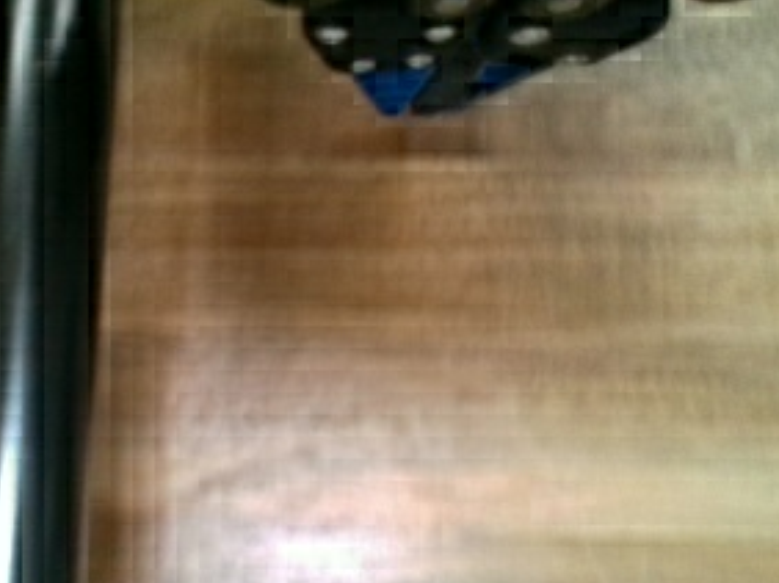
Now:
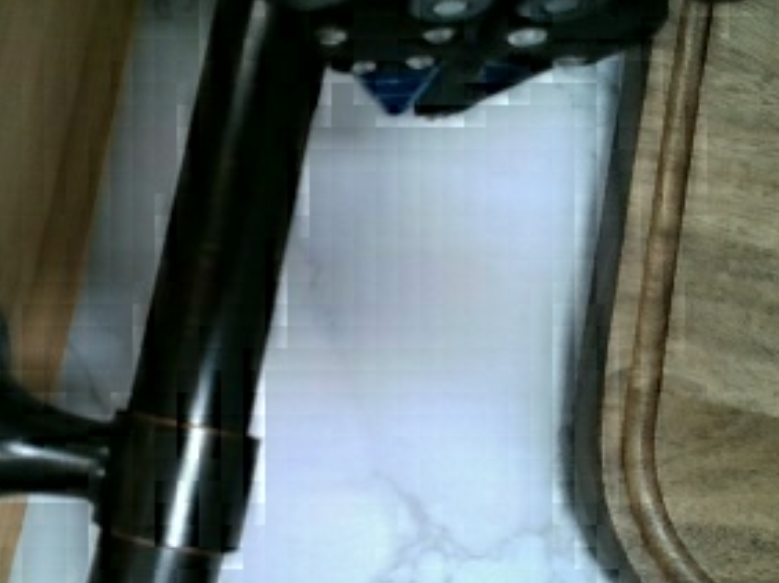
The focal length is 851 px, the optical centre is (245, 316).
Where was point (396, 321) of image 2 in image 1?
out of view
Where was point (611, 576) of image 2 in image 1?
out of view
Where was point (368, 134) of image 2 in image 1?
out of view
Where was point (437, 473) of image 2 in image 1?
out of view
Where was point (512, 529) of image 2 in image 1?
out of view
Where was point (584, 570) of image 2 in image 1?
out of view
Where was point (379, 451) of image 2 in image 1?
out of view
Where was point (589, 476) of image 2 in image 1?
out of view
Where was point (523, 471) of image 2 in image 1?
out of view
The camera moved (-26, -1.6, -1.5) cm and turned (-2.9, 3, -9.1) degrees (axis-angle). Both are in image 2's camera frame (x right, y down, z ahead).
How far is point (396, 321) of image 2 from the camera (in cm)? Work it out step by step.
Match in image 1: out of view, so can't triangulate
Estimated depth ≈ 22.5 cm
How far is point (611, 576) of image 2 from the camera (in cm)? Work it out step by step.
Match in image 1: out of view, so can't triangulate
Estimated depth ≈ 21.8 cm
